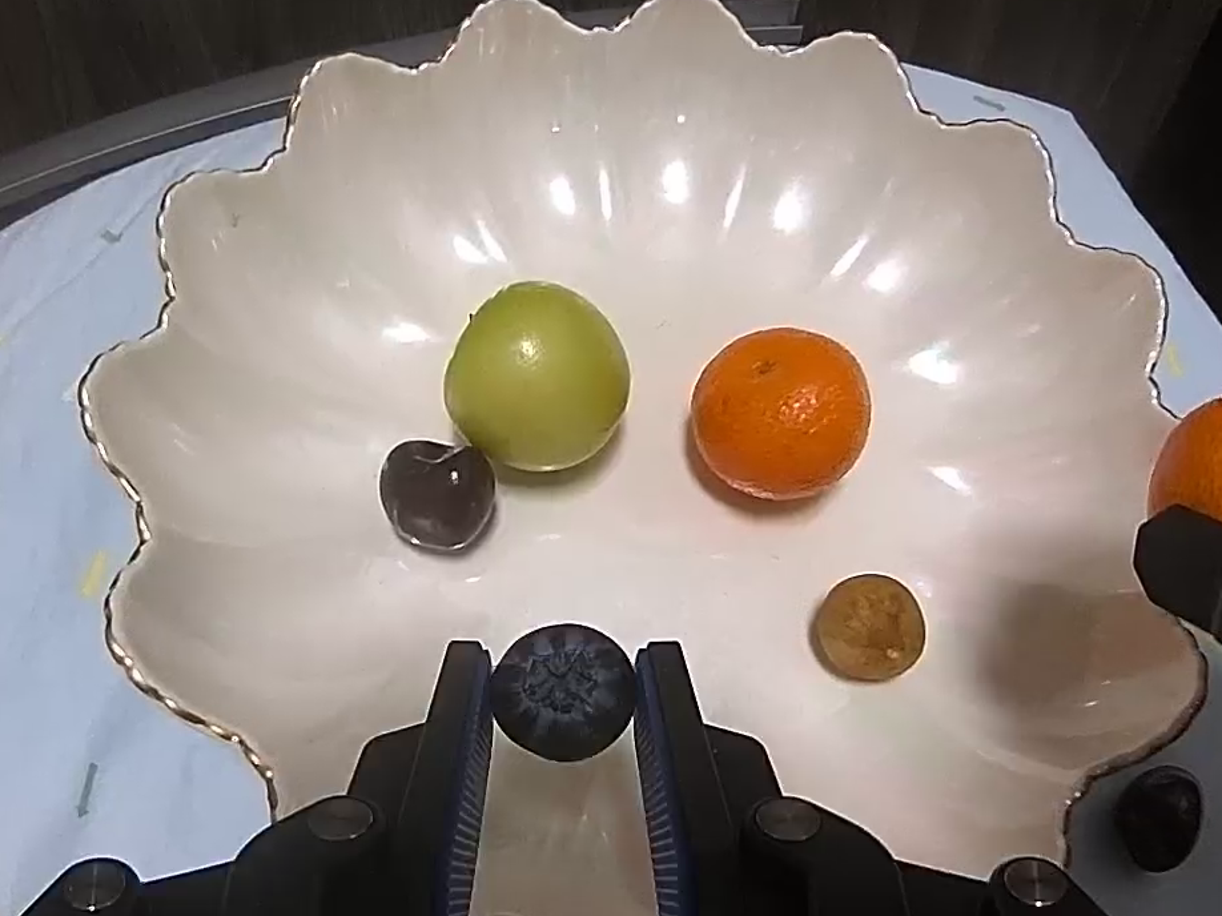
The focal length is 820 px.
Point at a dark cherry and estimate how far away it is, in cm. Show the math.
Pixel: (559, 686)
Edge pixels: (514, 741), (613, 642)
Apparent size = √((613 - 514)² + (741 - 642)²) = 140 px
True size ≈ 2.1 cm
Depth = focal length × true size / apparent size = 820 × 2.1 / 140 = 12.3 cm
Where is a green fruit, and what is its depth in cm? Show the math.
Pixel: (538, 374)
Edge pixels: (495, 459), (584, 299)
Apparent size = √((584 - 495)² + (459 - 299)²) = 183 px
True size ≈ 4.6 cm
Depth = focal length × true size / apparent size = 820 × 4.6 / 183 = 20.6 cm
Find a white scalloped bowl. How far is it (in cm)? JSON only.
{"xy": [707, 181], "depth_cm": 26.5}
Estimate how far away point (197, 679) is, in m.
0.15
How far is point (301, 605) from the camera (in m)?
0.19
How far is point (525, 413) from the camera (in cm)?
19.8
